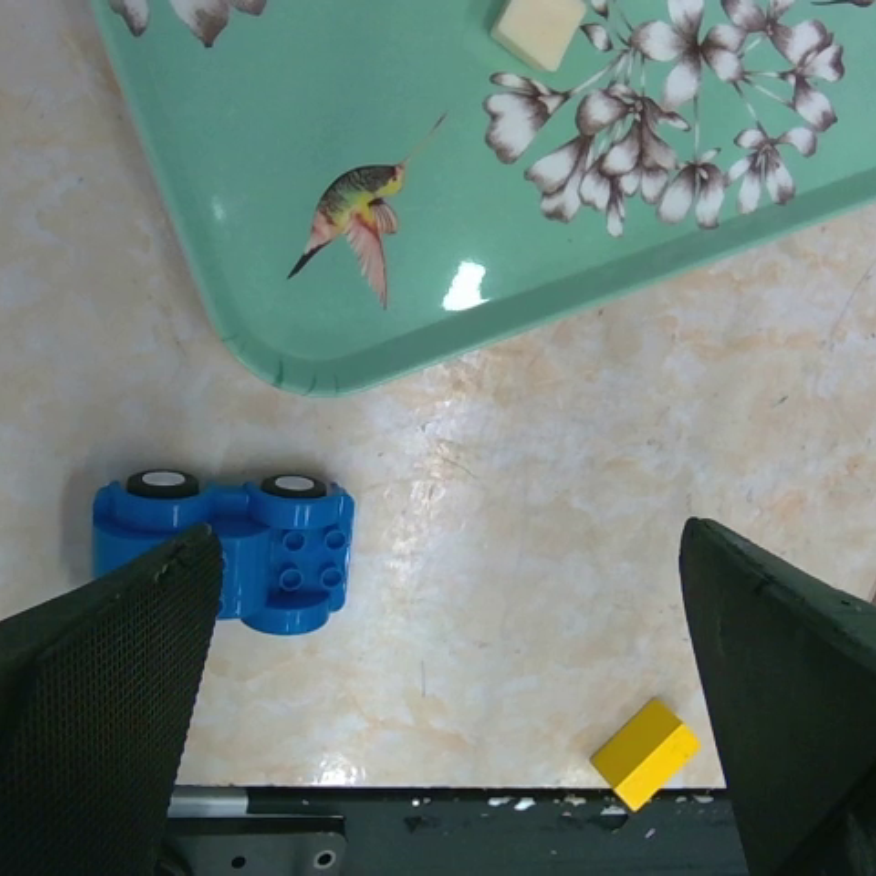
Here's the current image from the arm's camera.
(1) Whether the yellow block seen at (650,747) is to the gripper's right. Answer yes or no.
Solution: yes
(2) Is the green tray seen at (311,95) further left than the gripper is? Answer yes or no.
Solution: yes
(3) How much more forward travel do the fingers need to be level with the green tray seen at (311,95)?
Solution: 18.9 cm
